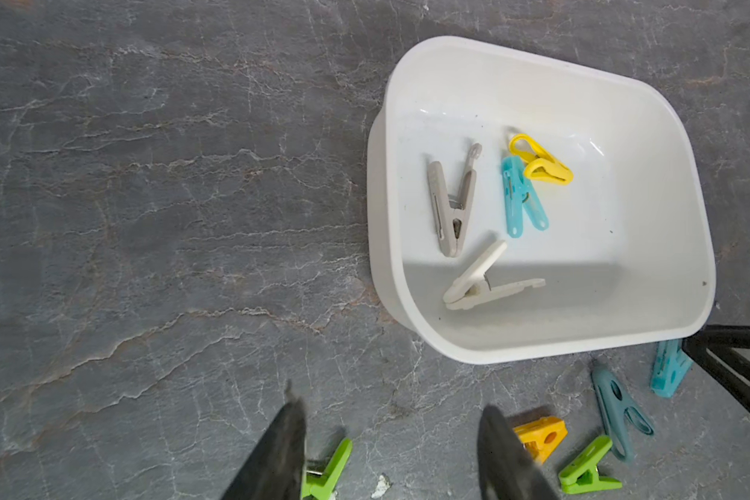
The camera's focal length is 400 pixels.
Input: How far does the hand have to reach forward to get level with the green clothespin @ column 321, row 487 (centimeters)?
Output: 5.6 cm
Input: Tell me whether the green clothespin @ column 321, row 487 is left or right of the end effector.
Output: Left
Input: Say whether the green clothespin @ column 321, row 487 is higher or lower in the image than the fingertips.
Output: Lower
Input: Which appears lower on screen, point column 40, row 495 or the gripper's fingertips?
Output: Point column 40, row 495
